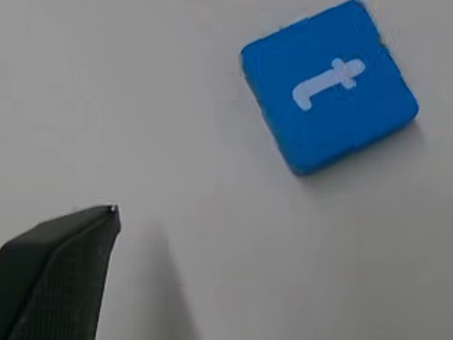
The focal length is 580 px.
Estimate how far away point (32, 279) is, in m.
0.07
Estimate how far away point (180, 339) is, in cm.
12.0
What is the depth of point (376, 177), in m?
0.13
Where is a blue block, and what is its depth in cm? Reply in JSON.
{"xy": [330, 90], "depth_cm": 13.0}
